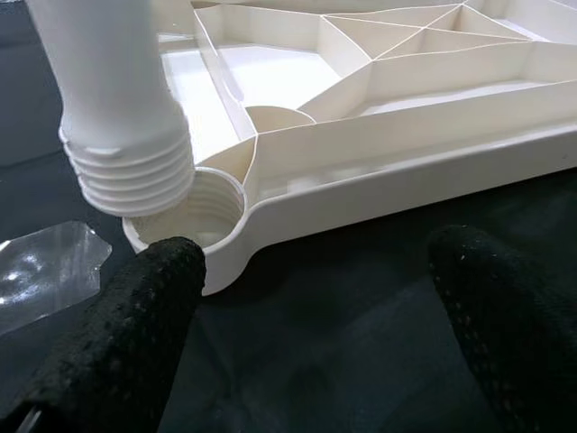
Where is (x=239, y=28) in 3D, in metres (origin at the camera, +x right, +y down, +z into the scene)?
(-0.046, -0.171, 0.332)

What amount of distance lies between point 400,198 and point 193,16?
0.837 ft

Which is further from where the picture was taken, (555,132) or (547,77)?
(547,77)

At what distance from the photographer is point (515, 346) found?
64 mm

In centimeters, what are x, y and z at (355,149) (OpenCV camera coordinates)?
(3.8, -3.8, 21.1)

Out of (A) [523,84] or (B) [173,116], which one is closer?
(B) [173,116]

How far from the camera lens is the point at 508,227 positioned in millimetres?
199

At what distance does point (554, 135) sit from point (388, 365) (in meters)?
0.15

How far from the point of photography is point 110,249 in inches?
7.03

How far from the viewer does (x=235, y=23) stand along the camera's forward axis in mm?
330

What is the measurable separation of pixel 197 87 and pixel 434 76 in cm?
18.1

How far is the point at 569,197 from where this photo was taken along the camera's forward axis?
0.22 meters

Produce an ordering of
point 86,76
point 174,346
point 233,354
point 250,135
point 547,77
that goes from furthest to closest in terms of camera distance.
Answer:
point 547,77
point 250,135
point 233,354
point 86,76
point 174,346

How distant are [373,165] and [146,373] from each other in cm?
17.9

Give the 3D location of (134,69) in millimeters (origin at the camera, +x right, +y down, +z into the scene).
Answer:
(-44, -41, 103)

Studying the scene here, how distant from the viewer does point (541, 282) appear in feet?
0.21

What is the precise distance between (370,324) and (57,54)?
0.480 feet

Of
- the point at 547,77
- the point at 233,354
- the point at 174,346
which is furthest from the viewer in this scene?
the point at 547,77

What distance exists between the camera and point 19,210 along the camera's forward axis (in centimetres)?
19.3

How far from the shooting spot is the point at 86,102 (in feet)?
0.34

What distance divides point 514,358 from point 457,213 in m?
0.15

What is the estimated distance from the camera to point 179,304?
8.0cm

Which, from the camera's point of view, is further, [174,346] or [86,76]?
[86,76]
